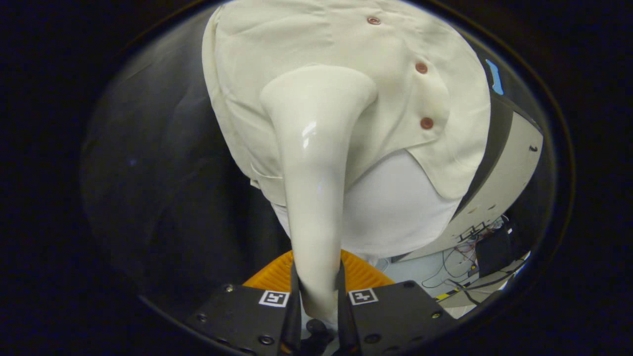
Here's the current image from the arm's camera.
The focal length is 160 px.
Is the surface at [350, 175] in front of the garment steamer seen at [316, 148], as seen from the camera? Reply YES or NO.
NO
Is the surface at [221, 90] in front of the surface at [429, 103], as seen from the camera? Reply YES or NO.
NO
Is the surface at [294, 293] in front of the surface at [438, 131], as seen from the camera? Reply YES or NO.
YES
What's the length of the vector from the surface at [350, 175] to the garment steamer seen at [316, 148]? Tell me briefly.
Approximately 10.4 centimetres.
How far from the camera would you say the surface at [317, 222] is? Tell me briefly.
Roughly 9.8 centimetres.
